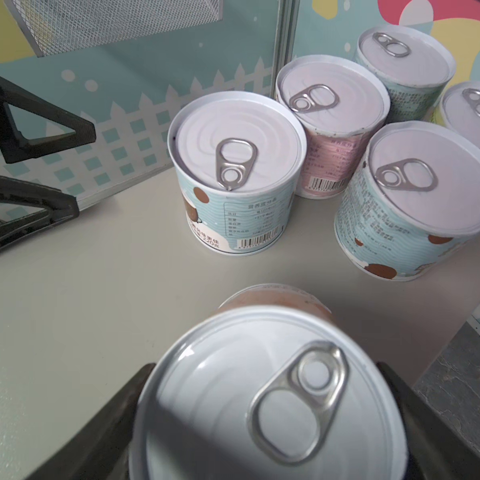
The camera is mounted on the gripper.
Fingertips: closer than 0.05 meters to the orange can at x=262, y=395?
=> Yes.
